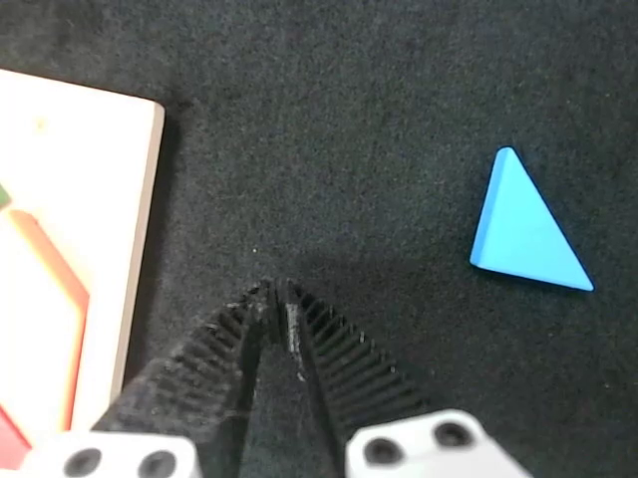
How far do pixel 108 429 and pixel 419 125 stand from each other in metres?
0.108

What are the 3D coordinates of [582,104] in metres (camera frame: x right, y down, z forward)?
(0.079, -0.037, 0.133)

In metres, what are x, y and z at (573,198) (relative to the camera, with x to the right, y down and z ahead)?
(0.077, -0.010, 0.135)

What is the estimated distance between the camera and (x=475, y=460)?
2.84 inches

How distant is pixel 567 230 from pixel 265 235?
9.0 centimetres

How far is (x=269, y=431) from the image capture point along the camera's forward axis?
13.9cm

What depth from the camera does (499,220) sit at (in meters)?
0.126

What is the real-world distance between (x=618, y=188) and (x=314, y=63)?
9.7 cm

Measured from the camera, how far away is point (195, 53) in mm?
130

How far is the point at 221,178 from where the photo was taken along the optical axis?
0.133m

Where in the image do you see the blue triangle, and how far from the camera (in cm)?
[518, 234], 12.6 cm

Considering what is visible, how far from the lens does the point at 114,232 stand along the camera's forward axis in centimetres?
12.9

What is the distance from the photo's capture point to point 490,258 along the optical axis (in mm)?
127

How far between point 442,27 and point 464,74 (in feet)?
0.048

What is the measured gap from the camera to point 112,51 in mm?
130
